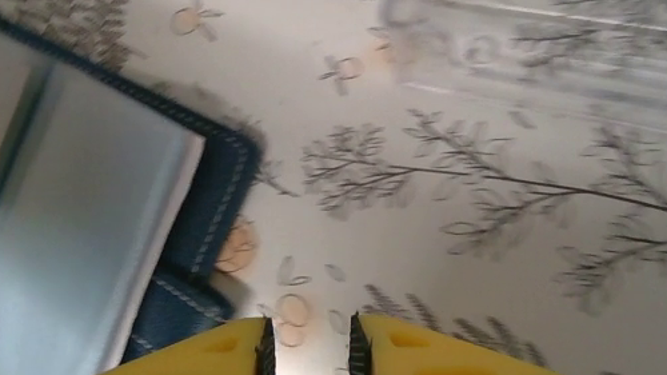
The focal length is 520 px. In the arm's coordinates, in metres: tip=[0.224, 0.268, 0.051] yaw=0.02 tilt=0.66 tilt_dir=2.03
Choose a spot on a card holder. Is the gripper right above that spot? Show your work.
Card holder: at (58, 142)
Where the gripper would land: (359, 305)
Offset right in the picture ~ -0.081 m
Offset up in the picture ~ 0.045 m
Picture right, in the arm's axes = (cos(yaw), sin(yaw)) = (cos(0.02), sin(0.02)) = (1.000, 0.020)
Picture up, in the arm's axes = (-sin(yaw), cos(yaw)) = (-0.020, 1.000)
Move = offset right * picture right + offset up * picture up = -0.081 * (1.000, 0.020) + 0.045 * (-0.020, 1.000) = (-0.082, 0.043) m
New position = tip + move = (0.224, 0.268) + (-0.082, 0.043) = (0.142, 0.311) m
Distance to move = sqrt((-0.082)**2 + 0.043**2) = 0.093 m
Lined up (within 0.02 m)? 0.093 >= 0.02, so no
